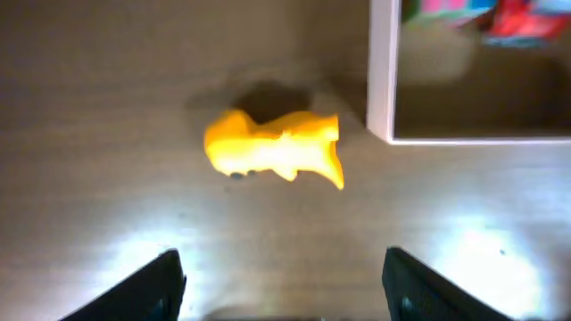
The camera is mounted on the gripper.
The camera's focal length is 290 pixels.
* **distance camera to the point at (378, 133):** 27.0 centimeters
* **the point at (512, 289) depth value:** 35.8 centimeters
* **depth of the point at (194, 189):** 37.0 centimeters
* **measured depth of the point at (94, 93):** 35.4 centimeters
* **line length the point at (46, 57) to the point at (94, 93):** 7.0 centimeters
